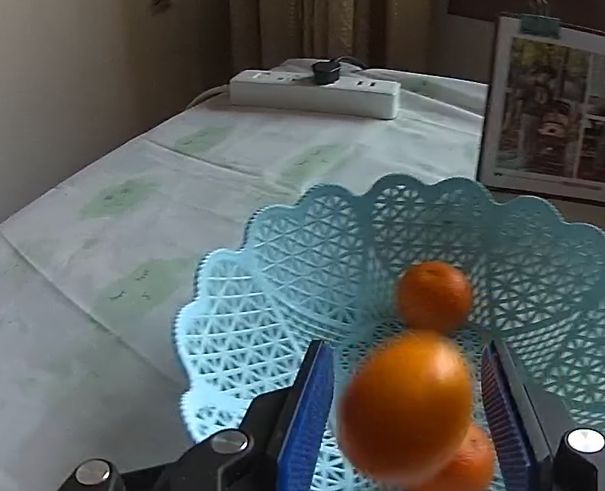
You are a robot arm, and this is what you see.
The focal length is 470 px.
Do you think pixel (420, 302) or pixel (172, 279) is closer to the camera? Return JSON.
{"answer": "pixel (420, 302)"}
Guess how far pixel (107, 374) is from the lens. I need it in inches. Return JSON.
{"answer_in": 9.0}
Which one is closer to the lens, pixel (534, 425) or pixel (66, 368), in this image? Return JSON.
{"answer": "pixel (534, 425)"}
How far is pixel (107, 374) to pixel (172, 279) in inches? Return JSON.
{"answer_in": 3.0}
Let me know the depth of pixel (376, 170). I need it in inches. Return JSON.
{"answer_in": 14.8}
